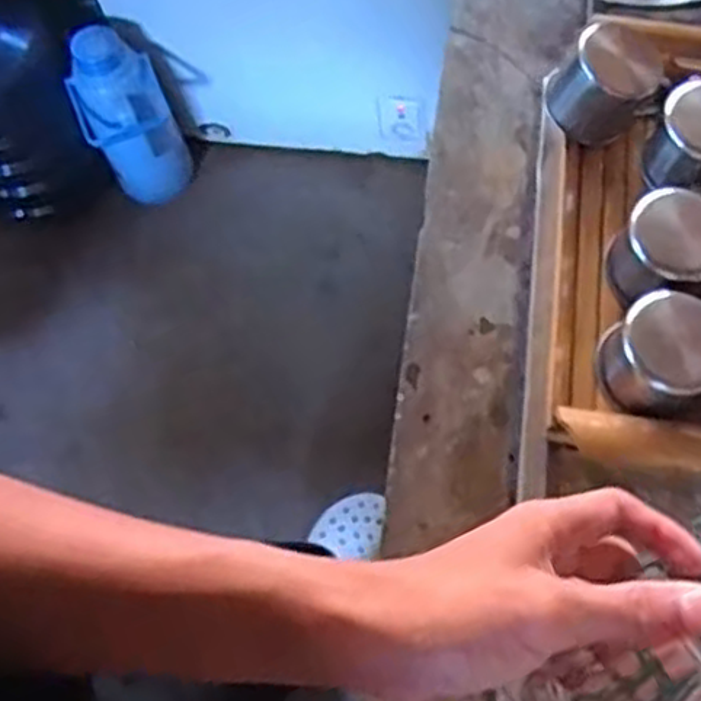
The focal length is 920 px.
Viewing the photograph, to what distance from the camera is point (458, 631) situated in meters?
0.35

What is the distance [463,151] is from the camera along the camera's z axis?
684mm

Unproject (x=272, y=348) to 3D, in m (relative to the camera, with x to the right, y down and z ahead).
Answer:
(-0.131, -0.010, 1.628)

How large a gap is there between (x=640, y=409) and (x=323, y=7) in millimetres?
1057

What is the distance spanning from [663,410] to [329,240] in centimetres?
111.9

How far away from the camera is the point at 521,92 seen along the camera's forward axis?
2.315ft

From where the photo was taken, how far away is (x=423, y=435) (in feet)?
2.01

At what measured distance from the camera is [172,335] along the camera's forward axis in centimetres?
165.3

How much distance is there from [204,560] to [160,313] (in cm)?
132.3

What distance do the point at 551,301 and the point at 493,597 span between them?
0.33 metres

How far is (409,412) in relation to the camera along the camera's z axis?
2.026 ft

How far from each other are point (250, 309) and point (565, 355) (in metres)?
1.07

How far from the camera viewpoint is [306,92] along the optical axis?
158.4 centimetres

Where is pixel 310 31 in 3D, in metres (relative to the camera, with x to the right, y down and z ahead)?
(-0.065, -0.526, 1.472)

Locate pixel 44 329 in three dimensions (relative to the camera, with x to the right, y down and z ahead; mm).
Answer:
(-528, -44, 1660)

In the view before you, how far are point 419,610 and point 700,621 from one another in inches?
3.94

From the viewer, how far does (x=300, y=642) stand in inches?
14.39

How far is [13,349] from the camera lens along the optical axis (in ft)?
5.42
